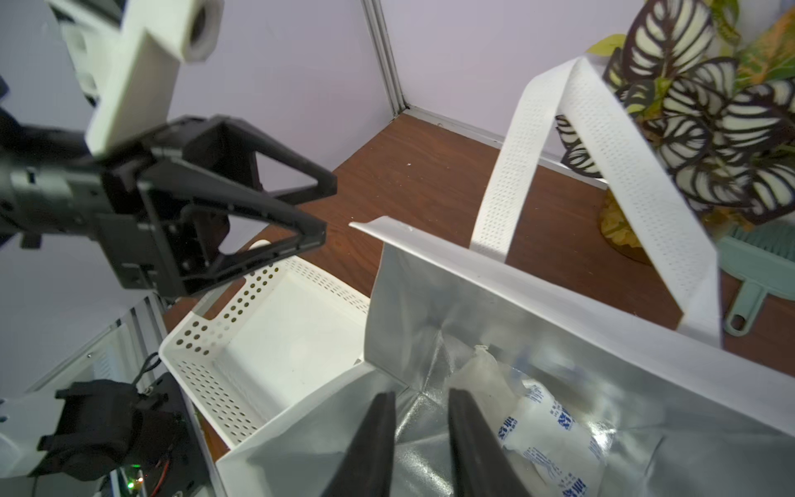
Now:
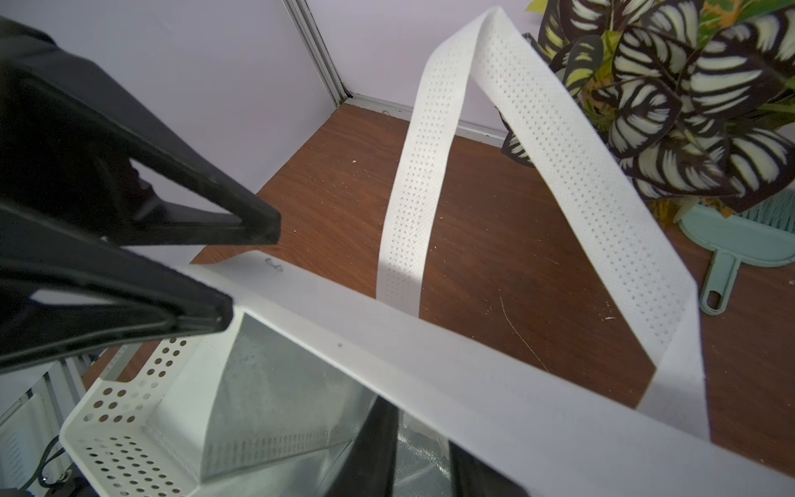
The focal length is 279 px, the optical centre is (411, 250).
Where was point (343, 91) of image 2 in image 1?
[402, 103]
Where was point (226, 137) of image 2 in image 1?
[302, 131]
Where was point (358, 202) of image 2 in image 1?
[409, 200]
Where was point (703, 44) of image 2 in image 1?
[734, 95]
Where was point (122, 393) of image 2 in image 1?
[204, 328]
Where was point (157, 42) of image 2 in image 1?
[268, 48]
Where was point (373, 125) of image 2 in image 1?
[427, 135]
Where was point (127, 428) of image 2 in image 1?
[202, 360]
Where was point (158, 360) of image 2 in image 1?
[233, 308]
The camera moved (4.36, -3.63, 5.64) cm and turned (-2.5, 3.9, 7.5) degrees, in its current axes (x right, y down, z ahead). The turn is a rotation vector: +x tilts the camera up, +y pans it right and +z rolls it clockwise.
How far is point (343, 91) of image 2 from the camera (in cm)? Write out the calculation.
Same point in image 1: (402, 103)
Lens distortion: small, but non-square pixels can throw off triangulation
Estimated depth ≈ 68.9 cm
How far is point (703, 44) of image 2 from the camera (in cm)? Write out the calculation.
Same point in image 1: (734, 95)
Lens distortion: small, but non-square pixels can throw off triangulation
Estimated depth ≈ 15.3 cm
